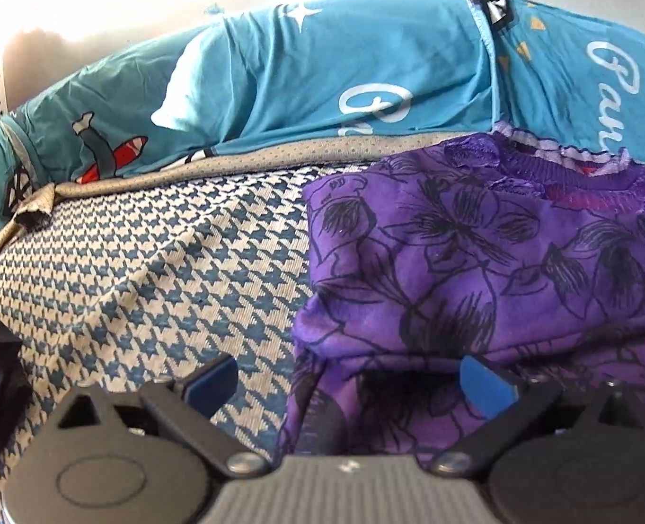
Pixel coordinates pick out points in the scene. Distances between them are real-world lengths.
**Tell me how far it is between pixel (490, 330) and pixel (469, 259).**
4.9 centimeters

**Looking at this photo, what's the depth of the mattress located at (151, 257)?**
26.3 centimeters

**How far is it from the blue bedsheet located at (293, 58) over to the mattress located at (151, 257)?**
24.6 centimeters

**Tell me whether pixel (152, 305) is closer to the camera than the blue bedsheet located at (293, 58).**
Yes

